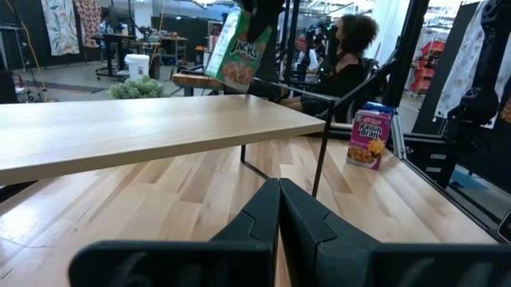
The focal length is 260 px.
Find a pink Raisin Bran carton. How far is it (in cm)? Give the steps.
Location: (371, 122)
Opposite edges: (364, 166), (374, 111)
Apparent size = √((374 − 364)² + (166 − 111)²) = 56 px
Physical size ≈ 12.7 cm
Depth = focal length × physical size / apparent size = 260 × 12.7 / 56 = 59.0 cm
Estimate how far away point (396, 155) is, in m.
0.689
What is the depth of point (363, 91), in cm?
74.0
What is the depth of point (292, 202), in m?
0.082
